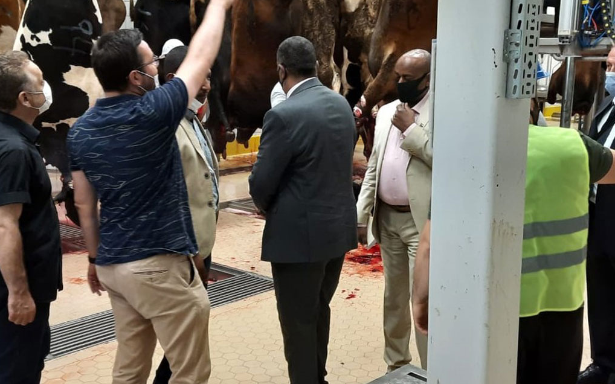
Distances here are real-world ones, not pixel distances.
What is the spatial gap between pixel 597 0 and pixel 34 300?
10.4ft

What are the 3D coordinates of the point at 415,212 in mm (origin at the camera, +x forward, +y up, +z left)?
(2980, -92, -488)

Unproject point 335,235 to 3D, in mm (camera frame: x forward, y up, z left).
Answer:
(2873, -189, -123)

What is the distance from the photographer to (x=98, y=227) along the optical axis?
2.37 m

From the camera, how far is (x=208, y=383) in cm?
345

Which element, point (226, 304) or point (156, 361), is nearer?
point (156, 361)

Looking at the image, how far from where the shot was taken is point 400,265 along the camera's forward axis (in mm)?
3276

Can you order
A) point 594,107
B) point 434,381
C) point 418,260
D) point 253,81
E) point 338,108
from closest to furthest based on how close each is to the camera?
point 434,381 < point 418,260 < point 338,108 < point 594,107 < point 253,81

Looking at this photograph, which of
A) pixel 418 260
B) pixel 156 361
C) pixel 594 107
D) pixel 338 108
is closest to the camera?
pixel 418 260

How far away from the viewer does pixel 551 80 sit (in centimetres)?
767

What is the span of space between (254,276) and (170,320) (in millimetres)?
2902

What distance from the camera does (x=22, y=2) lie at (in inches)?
248

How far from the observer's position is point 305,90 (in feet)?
9.39

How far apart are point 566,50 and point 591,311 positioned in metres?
1.39

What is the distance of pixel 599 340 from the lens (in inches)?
135

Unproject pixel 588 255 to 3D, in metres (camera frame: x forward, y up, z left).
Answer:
(3.38, -0.33, -1.44)

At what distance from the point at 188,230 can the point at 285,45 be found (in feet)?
3.29

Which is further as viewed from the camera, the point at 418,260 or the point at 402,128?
the point at 402,128

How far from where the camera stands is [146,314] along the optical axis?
7.44ft

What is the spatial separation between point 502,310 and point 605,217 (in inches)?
83.4

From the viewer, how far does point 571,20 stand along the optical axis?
3474mm

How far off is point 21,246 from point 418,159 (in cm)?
171

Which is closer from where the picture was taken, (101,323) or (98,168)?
(98,168)
